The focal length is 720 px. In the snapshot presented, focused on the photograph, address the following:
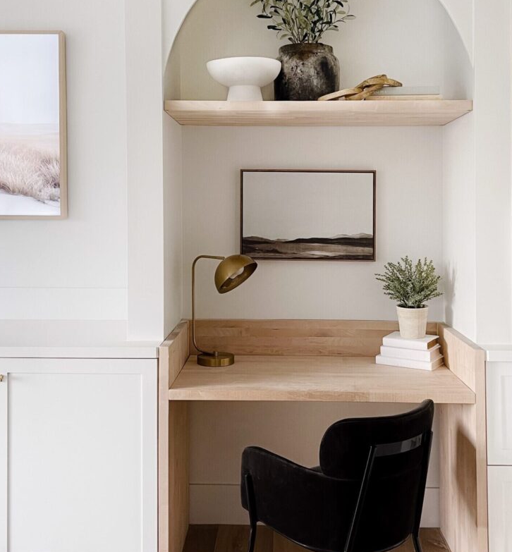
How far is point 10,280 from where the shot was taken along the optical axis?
304 centimetres

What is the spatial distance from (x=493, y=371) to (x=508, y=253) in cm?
44

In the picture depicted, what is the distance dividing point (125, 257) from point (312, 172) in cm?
86

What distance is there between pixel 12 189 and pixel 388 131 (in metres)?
1.58

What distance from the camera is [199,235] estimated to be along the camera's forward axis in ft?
10.0

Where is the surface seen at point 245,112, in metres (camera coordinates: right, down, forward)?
(-0.04, -0.59, 2.59)

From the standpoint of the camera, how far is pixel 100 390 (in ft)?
8.03

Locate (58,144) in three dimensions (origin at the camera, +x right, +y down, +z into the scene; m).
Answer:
(-0.81, -0.54, 2.96)

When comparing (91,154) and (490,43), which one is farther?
(91,154)

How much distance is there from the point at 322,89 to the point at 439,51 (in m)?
0.58

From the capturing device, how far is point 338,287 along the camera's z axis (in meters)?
3.05

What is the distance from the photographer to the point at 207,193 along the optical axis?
3.05 m

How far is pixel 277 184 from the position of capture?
9.90 feet

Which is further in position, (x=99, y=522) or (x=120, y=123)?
(x=120, y=123)

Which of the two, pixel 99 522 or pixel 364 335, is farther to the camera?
pixel 364 335

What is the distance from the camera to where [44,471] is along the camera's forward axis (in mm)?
2471

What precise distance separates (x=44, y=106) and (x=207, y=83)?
0.67 m

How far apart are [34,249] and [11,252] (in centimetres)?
10

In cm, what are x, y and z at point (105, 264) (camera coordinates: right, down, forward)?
(-63, -5, 302)

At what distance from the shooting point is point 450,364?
2.71 m

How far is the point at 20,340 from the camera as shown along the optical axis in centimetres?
257
